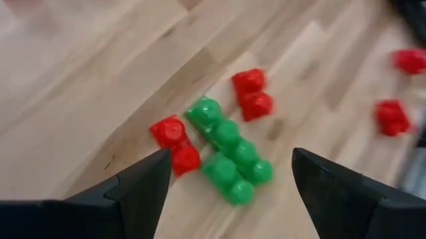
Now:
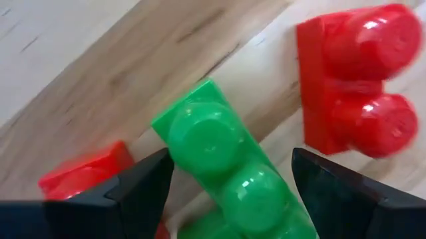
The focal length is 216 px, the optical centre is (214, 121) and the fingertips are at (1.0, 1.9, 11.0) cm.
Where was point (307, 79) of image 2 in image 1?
[239, 94]
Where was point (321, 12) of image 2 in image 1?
[237, 72]
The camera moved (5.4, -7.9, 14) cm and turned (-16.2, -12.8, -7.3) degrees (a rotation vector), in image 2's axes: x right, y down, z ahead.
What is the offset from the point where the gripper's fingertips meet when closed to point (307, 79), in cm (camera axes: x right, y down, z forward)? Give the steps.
In image 1: (239, 94)
Lens distortion: small
With the camera's turn undone = (239, 94) rotated by (16.2, 12.8, 7.3) degrees = (303, 32)
Shift in y = 32 - 79 = -47 px
Pixels from centre = 32 - 121 = -89 px
Depth = (focal length * move down - pixels from centre * move ahead) / shift = (216 * (-7.9) - (-89) * 14) / (-47) = (-1706.4 - (-1246)) / (-47) = -460.4 / (-47) = 9.8 cm
Right of the camera = (x - centre x) * depth / focal length = (307 - 214) * 9.8 / 216 = 4.2 cm
Down from the camera = (y - centre y) * depth / focal length = (79 - 121) * 9.8 / 216 = -1.9 cm
From the fingertips = (right, down, depth) - fingertips = (4.2, -1.9, 9.8) - (1.0, 1.9, 11.0) = (3.2, -3.8, -1.2) cm
Would the fingertips close on that exact spot? no
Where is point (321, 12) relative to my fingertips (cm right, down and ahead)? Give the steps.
In image 1: (237, 72)
Lens distortion: small, but the parallax is too slight for a reliable depth
Depth by eye: about 10.4 cm
Right of the camera = (x - centre x) * depth / focal length = (321 - 214) * 10.4 / 216 = 5.2 cm
Down from the camera = (y - centre y) * depth / focal length = (12 - 121) * 10.4 / 216 = -5.2 cm
From the fingertips = (right, down, depth) - fingertips = (5.2, -5.2, 10.4) - (1.0, 1.9, 11.0) = (4.2, -7.1, -0.6) cm
Would the fingertips close on that exact spot? no
